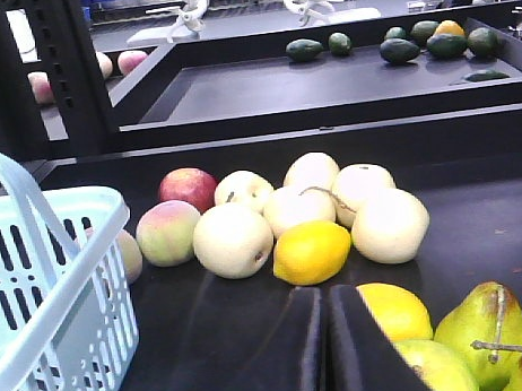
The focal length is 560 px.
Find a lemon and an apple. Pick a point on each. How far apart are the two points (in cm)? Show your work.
Lemon: pixel (312, 251), depth ≈ 57.0 cm
Apple: pixel (231, 235), depth ≈ 59.3 cm
Offset in the image plane ≈ 8.8 cm
Depth offset = 59.3 - 57.0 = 2.3 cm
Total distance = √(offset in the image plane² + depth offset²) = √(8.8² + 2.3²) = 9.1 cm
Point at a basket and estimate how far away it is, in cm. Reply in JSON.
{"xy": [50, 328], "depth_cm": 34.2}
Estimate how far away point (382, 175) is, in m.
0.675
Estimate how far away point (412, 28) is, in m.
1.507
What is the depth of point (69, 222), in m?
0.517
